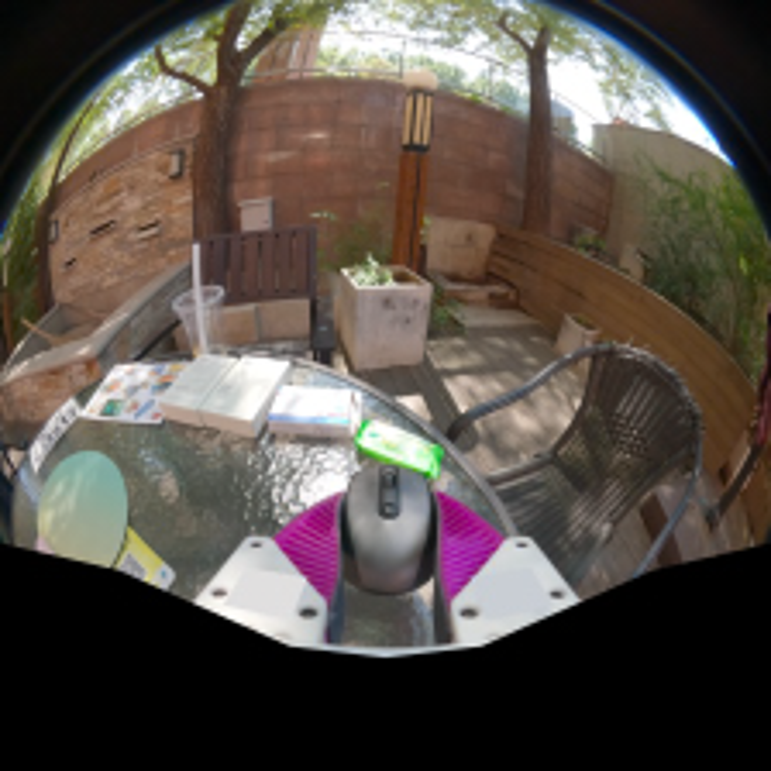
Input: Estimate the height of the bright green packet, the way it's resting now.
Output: 1.8 cm
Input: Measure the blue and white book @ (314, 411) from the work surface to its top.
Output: 2.0 cm
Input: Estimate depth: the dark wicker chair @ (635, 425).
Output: 56.0 cm
